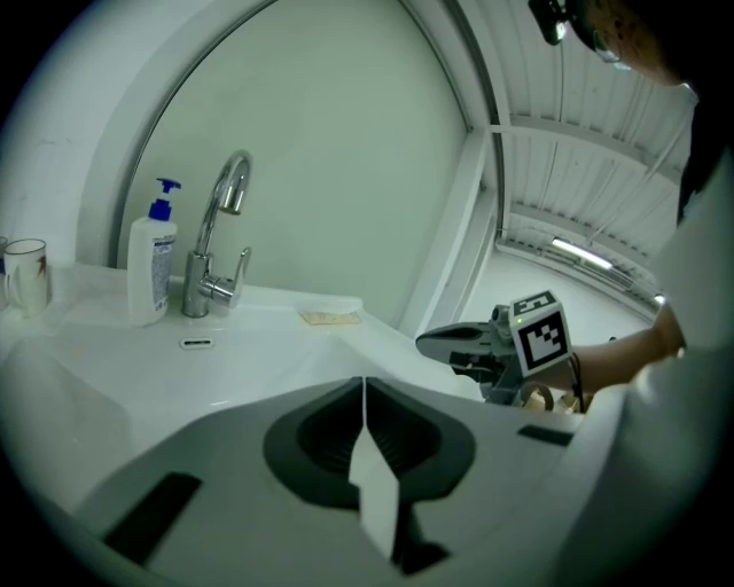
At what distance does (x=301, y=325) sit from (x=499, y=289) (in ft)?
13.892

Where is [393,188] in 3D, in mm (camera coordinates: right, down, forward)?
(132, -504, 752)

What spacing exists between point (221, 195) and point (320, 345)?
1.187 ft

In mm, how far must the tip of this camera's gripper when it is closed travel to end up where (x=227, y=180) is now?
213

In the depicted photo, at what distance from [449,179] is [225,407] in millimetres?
1683

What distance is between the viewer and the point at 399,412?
2.86 inches

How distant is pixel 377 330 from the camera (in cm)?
53.2

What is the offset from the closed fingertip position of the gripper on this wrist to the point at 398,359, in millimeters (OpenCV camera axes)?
(71, 111, 297)

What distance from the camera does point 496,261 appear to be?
3336 mm

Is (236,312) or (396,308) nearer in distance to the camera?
(236,312)

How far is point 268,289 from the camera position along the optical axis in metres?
0.386

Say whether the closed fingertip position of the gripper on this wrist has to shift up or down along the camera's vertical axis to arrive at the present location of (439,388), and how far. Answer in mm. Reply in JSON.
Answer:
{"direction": "down", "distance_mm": 153}

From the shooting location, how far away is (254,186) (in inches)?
14.42

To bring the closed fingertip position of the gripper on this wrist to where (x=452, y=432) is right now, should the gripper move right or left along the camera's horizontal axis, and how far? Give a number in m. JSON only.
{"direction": "right", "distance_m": 0.023}

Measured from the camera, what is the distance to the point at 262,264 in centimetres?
47.0

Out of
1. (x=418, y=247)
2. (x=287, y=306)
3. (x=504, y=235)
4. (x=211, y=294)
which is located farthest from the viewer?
(x=504, y=235)

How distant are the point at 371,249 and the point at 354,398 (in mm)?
762

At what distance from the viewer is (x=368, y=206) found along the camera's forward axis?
0.688 metres

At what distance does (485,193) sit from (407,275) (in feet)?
6.335

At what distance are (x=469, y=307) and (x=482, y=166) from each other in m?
2.617

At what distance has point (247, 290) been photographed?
33.5 centimetres

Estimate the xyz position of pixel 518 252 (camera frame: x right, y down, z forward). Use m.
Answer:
(3.314, -0.880, 2.995)

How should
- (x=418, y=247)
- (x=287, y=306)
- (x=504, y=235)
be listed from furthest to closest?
(x=504, y=235) → (x=418, y=247) → (x=287, y=306)

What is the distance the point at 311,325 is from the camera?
40.8cm

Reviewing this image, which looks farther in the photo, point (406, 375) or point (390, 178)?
point (390, 178)

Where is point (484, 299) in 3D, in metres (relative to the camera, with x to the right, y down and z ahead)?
(2.636, 0.150, 3.428)
